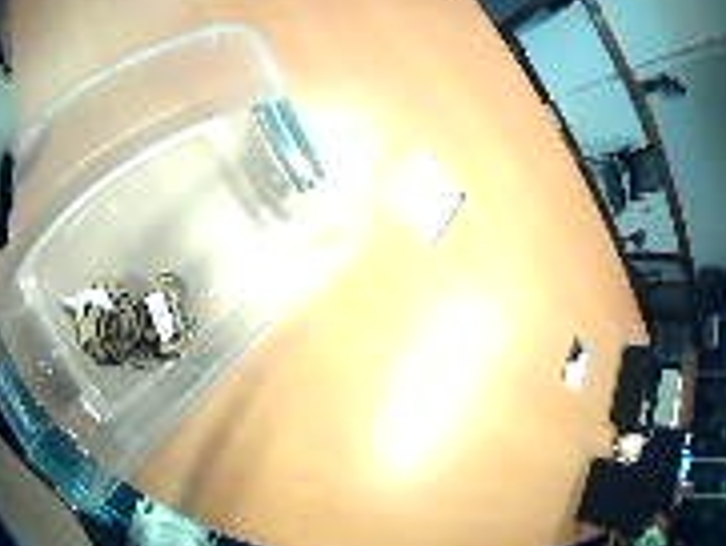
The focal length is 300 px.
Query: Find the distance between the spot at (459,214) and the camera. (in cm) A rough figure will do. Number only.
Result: 65
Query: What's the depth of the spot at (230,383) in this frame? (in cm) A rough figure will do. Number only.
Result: 43
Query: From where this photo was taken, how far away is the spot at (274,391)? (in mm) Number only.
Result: 457
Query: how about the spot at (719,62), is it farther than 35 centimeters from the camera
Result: Yes
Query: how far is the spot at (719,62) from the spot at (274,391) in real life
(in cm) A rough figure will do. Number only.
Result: 315
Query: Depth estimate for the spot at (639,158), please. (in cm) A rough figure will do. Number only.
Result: 176
